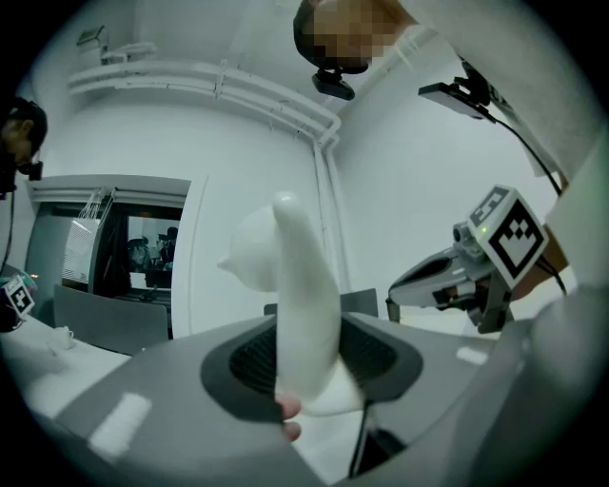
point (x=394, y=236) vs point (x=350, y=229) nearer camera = point (x=394, y=236)
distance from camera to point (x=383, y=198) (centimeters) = 115
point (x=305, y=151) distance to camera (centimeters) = 150
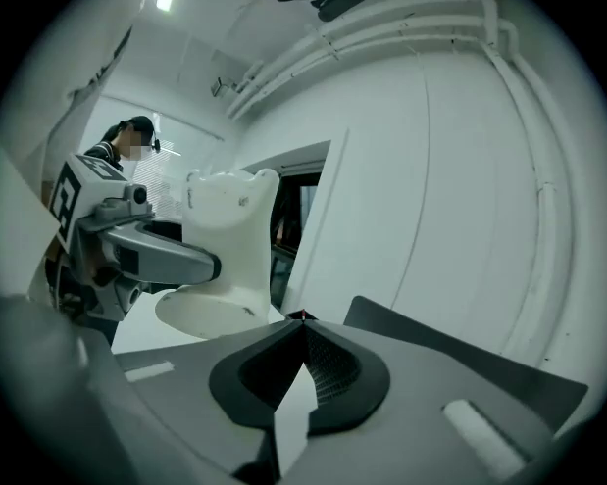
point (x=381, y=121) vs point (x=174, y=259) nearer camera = point (x=174, y=259)
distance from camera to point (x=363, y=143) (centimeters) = 70
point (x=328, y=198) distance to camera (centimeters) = 79
